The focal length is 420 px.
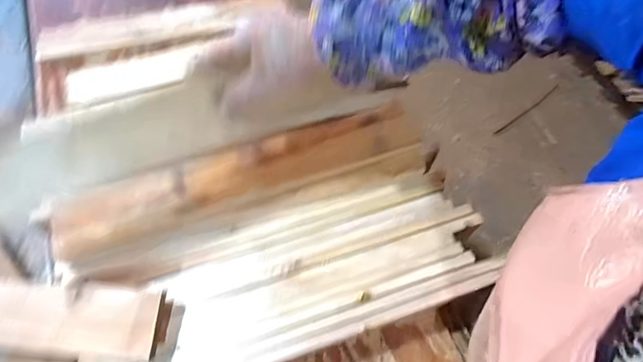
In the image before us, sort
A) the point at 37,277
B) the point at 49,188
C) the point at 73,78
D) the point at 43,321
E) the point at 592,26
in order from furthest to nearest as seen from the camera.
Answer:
the point at 73,78 > the point at 49,188 > the point at 37,277 > the point at 43,321 > the point at 592,26

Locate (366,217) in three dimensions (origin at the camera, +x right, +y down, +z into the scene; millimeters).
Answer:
(62, 51, 578)

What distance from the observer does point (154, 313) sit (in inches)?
18.88

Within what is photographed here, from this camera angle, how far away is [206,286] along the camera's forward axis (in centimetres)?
53.2

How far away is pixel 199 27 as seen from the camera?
0.821m

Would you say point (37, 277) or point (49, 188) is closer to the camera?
point (37, 277)

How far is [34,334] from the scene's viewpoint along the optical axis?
496mm

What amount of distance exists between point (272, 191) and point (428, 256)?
22.7 centimetres

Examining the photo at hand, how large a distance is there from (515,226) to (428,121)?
0.474 meters

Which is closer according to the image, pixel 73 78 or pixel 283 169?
pixel 283 169

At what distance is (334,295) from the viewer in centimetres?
52.9

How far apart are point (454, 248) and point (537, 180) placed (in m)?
1.087

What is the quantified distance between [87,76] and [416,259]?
67.5 cm

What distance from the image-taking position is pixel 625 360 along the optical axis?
0.214 meters

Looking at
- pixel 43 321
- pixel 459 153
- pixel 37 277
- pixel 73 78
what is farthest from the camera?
pixel 459 153

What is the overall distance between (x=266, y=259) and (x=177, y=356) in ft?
0.502

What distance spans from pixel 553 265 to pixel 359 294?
0.967 feet

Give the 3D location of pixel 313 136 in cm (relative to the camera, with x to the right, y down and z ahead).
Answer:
(-1.1, -6.5, 60.5)

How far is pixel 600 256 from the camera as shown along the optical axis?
0.240 meters

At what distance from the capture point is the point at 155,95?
1.420ft

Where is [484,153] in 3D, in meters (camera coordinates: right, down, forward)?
(0.595, -0.099, 1.526)

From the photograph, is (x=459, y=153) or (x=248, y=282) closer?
(x=248, y=282)

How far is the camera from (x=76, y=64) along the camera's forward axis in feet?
2.589
